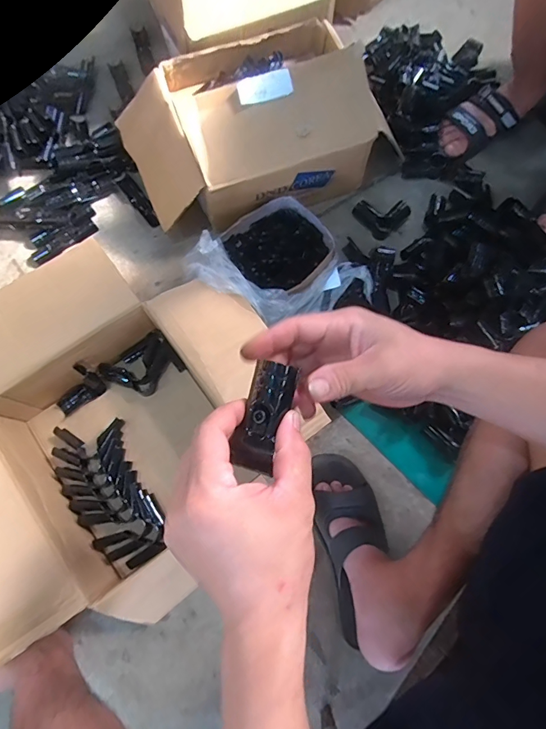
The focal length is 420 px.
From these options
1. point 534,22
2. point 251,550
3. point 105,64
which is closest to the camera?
point 251,550

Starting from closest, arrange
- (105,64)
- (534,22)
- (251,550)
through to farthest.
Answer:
(251,550) → (534,22) → (105,64)

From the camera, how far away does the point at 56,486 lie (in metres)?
0.65

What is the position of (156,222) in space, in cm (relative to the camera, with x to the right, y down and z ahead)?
(-22.1, -26.9, 79.8)

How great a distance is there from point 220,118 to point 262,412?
0.58 m

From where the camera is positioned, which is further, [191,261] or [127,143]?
[127,143]

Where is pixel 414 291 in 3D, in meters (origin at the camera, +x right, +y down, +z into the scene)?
(0.243, -0.125, 0.719)

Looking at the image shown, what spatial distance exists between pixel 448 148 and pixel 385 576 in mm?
789

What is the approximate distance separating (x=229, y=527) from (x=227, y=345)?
41.1 cm

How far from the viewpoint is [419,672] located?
46.4 centimetres

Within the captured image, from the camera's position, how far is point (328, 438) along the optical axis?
71.2cm

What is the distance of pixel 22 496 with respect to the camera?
1.809 ft

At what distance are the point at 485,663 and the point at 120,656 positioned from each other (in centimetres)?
50.6

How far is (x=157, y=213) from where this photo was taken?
30.63 inches

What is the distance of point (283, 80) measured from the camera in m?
0.68

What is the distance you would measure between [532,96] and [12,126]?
101.6cm

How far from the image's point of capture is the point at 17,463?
58.9 centimetres

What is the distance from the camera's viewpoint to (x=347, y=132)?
28.06 inches

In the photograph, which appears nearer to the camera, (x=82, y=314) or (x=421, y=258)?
(x=82, y=314)

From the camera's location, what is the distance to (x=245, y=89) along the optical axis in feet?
2.20

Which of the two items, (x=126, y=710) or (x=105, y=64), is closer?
(x=126, y=710)

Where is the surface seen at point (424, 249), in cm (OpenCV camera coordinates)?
(27.4, -20.7, 75.9)

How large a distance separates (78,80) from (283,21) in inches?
18.00
